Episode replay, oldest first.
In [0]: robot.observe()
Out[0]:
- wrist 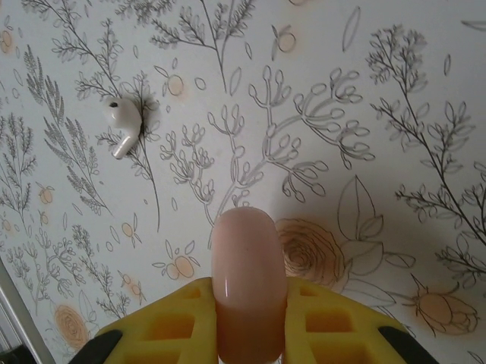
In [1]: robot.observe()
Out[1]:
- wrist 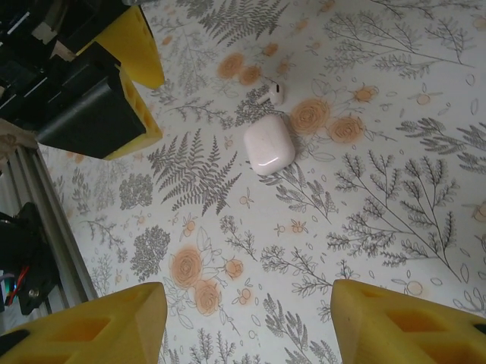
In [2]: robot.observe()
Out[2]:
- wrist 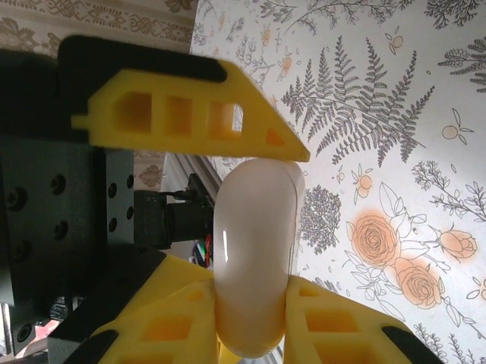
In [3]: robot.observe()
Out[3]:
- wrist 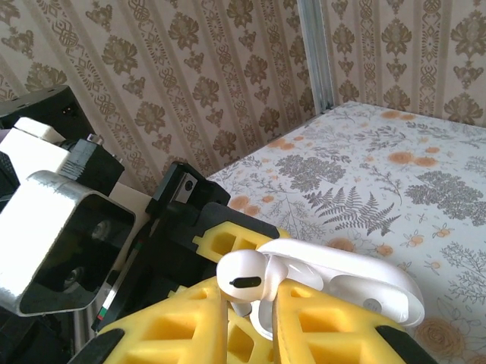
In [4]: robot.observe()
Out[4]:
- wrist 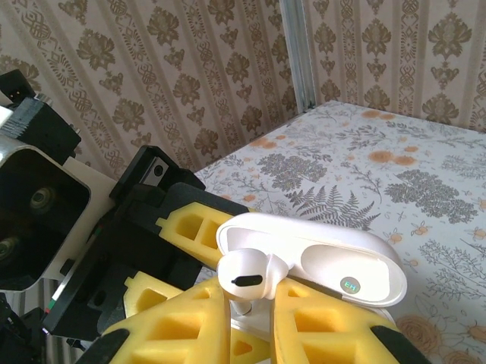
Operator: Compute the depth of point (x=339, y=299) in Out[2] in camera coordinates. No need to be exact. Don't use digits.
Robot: Eight centimetres
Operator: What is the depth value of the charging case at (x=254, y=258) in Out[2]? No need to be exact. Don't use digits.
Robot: Eight centimetres
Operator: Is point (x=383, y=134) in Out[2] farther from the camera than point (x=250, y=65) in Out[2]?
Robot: No
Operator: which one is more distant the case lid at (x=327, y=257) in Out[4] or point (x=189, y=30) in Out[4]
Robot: Point (x=189, y=30) in Out[4]
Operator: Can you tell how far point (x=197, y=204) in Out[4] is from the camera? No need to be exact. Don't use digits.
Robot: Thirteen centimetres
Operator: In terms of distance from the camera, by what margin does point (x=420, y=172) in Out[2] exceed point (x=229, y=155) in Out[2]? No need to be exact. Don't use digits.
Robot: Ten centimetres
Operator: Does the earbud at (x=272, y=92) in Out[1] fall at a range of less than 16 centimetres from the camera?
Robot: No
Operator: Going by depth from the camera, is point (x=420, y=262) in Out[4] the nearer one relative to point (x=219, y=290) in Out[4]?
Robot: No
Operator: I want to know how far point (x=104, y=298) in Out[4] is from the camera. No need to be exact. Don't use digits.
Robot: Twelve centimetres
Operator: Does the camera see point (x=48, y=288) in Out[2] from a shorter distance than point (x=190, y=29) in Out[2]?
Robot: Yes
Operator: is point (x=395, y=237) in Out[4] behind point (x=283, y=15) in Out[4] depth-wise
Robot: No
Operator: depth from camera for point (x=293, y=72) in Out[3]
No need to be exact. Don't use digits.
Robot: Seventy-nine centimetres
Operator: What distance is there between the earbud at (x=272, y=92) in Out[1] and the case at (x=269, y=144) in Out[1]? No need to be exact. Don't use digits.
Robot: Seven centimetres
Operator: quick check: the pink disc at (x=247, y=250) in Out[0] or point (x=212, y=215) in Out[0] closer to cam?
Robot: The pink disc at (x=247, y=250) in Out[0]
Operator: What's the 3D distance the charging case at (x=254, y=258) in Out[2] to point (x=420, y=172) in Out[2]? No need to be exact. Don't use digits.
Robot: Sixteen centimetres
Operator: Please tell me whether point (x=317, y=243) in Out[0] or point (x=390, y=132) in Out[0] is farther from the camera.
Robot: Point (x=317, y=243) in Out[0]
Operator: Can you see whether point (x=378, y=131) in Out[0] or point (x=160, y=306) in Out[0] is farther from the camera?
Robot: Point (x=378, y=131) in Out[0]
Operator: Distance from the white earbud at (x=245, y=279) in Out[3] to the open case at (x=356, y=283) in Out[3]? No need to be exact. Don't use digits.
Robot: Four centimetres
